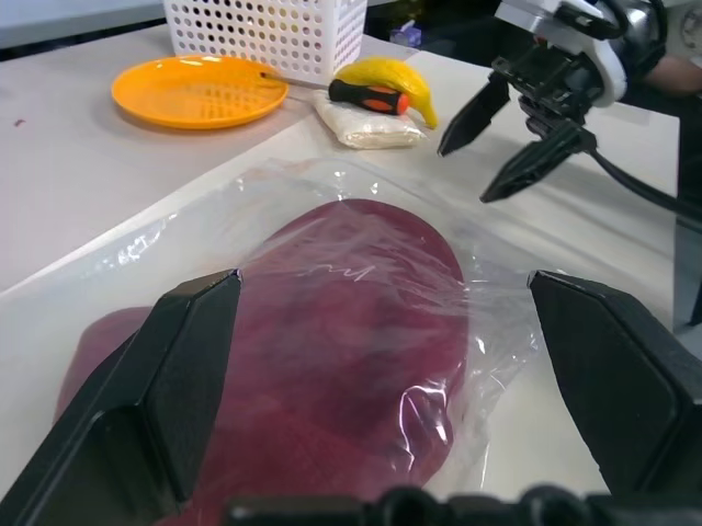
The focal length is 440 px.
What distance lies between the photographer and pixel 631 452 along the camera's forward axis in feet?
0.218

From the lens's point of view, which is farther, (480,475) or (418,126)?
(418,126)

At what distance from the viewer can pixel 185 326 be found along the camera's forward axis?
0.070 meters

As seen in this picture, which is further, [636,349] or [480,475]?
[480,475]

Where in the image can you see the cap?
(329, 362)

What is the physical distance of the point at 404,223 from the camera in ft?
0.936

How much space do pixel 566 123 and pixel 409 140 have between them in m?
0.188

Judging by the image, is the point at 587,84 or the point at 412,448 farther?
the point at 587,84

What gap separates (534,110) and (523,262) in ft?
0.355

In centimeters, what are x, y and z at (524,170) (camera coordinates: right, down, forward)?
(10.9, -5.9, 27.1)

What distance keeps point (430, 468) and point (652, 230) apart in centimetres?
33.3

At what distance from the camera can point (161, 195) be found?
339 mm

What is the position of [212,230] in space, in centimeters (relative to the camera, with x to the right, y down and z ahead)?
(-9.9, -2.3, 30.6)

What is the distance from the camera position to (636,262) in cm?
33.2

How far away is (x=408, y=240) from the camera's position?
0.886ft

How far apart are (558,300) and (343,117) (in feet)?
1.261

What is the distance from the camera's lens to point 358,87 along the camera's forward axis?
18.10 inches

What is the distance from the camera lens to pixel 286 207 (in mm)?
335
